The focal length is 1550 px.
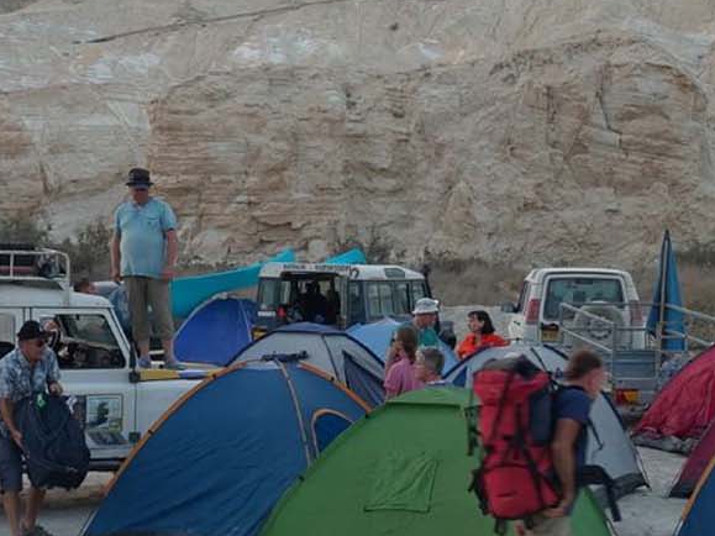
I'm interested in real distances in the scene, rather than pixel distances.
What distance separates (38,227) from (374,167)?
10360mm

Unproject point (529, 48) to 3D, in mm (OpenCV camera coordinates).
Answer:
(5152, -6553, 46549)

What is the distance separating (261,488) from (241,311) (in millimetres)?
9164

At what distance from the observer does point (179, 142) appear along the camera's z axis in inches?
1791

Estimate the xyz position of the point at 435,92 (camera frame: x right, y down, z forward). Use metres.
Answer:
(2.35, -5.29, 46.84)

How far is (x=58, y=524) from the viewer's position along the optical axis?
12144mm

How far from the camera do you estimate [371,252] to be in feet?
140

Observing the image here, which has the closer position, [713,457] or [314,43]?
[713,457]

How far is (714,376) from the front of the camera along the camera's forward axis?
1581 cm

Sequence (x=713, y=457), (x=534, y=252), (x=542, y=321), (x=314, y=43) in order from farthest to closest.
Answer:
(x=314, y=43) → (x=534, y=252) → (x=542, y=321) → (x=713, y=457)

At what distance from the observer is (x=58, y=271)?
12.3 metres

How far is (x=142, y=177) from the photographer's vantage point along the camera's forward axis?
42.2ft

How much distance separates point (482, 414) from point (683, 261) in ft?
101

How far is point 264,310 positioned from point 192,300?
4.68 m

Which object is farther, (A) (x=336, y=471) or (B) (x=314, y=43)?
(B) (x=314, y=43)

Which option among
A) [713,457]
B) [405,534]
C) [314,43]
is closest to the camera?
[405,534]

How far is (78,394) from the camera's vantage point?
1172 centimetres

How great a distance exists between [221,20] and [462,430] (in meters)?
59.6

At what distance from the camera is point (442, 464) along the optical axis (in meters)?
8.45

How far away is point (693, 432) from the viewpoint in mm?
15972

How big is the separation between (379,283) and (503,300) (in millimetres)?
14997

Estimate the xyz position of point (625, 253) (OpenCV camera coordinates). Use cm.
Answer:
(713, -37, 4110)
